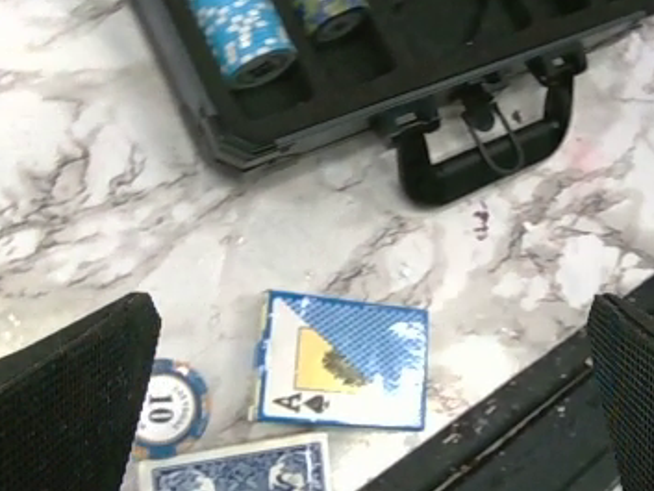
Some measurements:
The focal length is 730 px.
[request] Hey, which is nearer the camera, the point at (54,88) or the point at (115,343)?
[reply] point at (115,343)
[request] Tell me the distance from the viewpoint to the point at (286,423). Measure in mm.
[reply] 367
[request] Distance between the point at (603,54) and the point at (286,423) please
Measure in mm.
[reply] 353
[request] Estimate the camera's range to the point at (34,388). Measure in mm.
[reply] 106
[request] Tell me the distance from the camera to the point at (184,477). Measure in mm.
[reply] 347
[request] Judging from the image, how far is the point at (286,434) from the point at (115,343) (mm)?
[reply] 261
